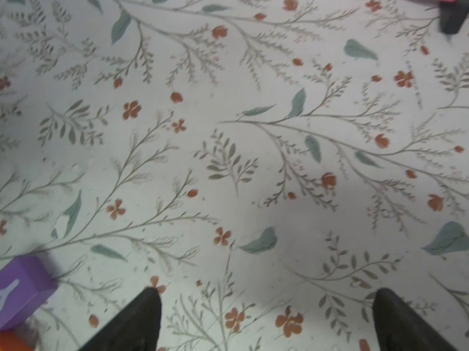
Laterally, the purple block lies away from the gripper tips by 6.4 inches left.
The approach-axis offset between the TCP and the purple block is 1.6 inches.
